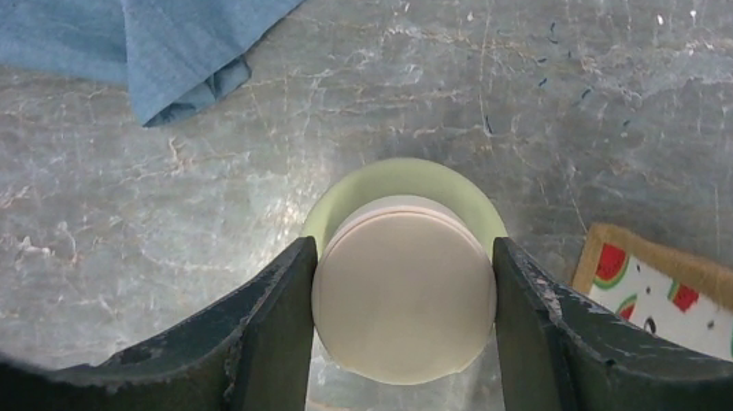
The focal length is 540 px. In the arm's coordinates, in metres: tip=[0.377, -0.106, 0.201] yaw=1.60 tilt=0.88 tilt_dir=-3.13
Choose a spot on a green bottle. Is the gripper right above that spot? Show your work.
Green bottle: at (403, 173)
Spot straight below the gripper: (405, 250)
Error right in the picture ≈ 0.000 m
Error up in the picture ≈ 0.021 m
Picture right, in the arm's axes = (cos(yaw), sin(yaw)) = (cos(1.60), sin(1.60)) = (-0.029, 1.000)
Picture up, in the arm's axes = (-sin(yaw), cos(yaw)) = (-1.000, -0.029)
Move = error right × picture right + error up × picture up = 0.000 × (-0.029, 1.000) + 0.021 × (-1.000, -0.029) = (-0.021, -0.001) m
Target = tip + move = (0.377, -0.106) + (-0.021, -0.001) = (0.356, -0.107) m
Distance to move = √((-0.021)² + (-0.001)²) = 0.021 m
Lined up (within 0.02 m)? 0.021 ≥ 0.02, so no
